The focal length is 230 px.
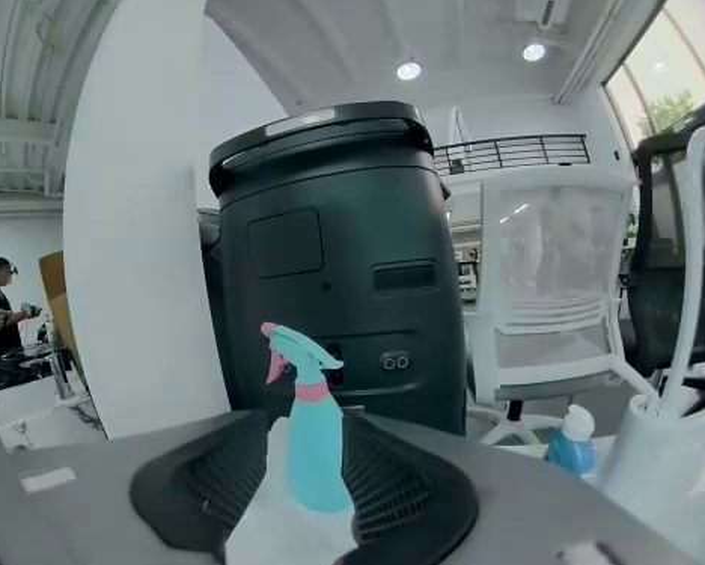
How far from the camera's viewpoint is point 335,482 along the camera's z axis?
0.574 feet

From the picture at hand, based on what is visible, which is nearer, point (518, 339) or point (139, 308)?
point (139, 308)

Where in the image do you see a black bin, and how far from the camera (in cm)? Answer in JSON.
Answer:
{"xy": [329, 258], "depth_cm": 42.2}

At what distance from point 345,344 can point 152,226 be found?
42.4 cm

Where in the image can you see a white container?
(686, 484)

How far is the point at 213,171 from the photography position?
1.304 ft

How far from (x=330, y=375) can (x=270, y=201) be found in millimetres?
375

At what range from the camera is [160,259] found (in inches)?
12.52

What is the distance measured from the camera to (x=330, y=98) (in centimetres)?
453.2

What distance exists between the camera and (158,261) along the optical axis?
1.033 feet

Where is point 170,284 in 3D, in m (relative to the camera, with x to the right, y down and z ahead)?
(-0.329, -0.003, 0.334)

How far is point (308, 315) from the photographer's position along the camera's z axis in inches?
16.79

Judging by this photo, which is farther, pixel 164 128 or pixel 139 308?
pixel 164 128

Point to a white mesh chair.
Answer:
(555, 287)

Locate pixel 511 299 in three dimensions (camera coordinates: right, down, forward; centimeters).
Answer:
(39.7, 3.5, 52.5)

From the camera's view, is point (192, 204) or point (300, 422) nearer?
point (300, 422)

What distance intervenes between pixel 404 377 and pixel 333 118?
492 millimetres

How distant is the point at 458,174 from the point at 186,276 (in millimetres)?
5901

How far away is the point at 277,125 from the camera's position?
0.356 metres

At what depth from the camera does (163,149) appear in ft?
1.060
